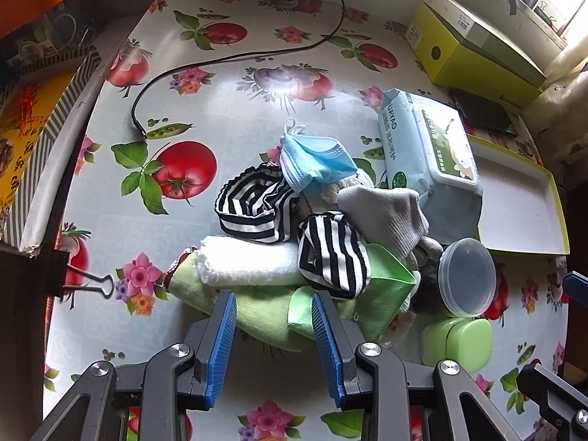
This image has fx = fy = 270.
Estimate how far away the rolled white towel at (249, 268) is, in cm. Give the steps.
Actual size ≈ 3.2 cm
Edges: (249, 286), (250, 242)
Size in pixels = √((250 - 249)² + (286 - 242)²) = 44 px
Depth = focal length × actual size / size in pixels = 270 × 3.2 / 44 = 19.6 cm
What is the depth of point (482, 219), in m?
0.27
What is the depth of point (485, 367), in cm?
21.7
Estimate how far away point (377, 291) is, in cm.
18.0
